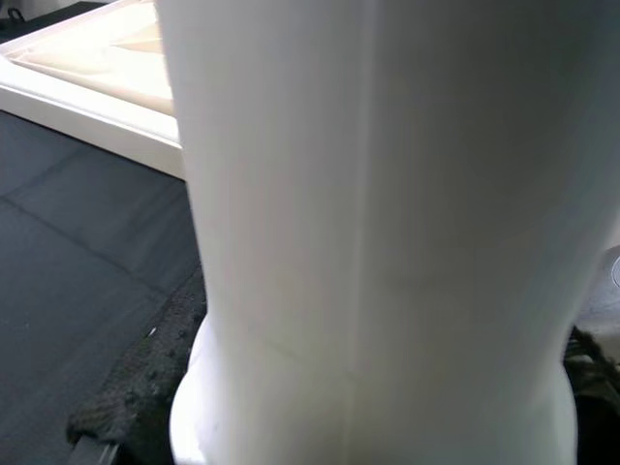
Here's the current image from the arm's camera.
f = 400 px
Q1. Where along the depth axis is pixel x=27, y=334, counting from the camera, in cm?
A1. The estimated depth of pixel x=27, y=334 from the camera is 22.0 cm.

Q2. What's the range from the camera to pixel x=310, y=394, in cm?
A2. From where the picture was taken, pixel x=310, y=394 is about 5.8 cm away.

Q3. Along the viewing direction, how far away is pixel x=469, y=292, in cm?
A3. Measured from the camera, pixel x=469, y=292 is 5.2 cm away.

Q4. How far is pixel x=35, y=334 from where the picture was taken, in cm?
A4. The depth of pixel x=35, y=334 is 21.9 cm.

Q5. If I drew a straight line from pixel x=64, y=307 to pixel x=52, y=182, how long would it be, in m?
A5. The segment joining pixel x=64, y=307 and pixel x=52, y=182 has a length of 0.147 m.

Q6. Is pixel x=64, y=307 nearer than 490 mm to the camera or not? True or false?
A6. true

